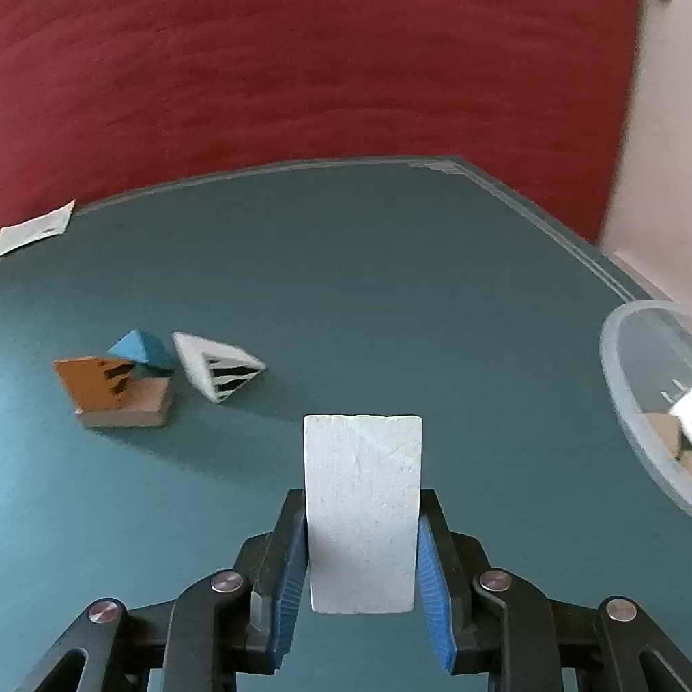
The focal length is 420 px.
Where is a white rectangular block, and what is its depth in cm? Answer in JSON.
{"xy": [362, 512], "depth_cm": 10.3}
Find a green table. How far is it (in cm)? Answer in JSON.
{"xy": [397, 294], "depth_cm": 33.2}
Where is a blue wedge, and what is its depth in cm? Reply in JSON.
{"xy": [141, 349], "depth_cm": 24.2}
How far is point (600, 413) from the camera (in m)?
0.250
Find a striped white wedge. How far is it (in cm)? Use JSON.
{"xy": [220, 369], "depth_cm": 23.9}
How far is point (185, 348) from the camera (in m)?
0.242
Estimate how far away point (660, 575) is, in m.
0.172
